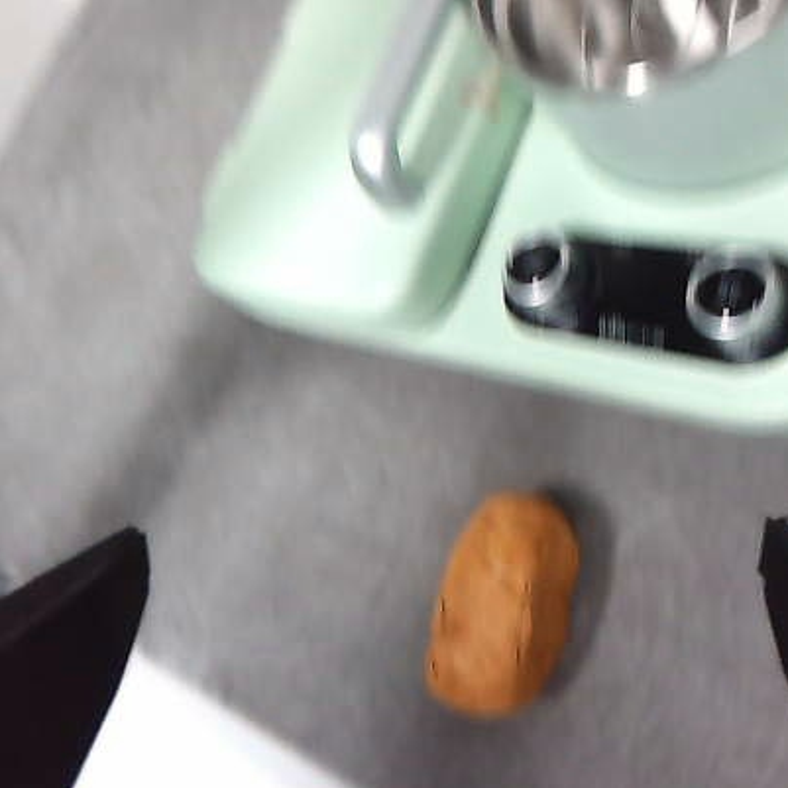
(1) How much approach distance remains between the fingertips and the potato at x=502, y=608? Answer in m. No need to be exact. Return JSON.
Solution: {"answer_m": 0.19}
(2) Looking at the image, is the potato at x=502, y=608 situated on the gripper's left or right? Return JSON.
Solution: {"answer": "right"}
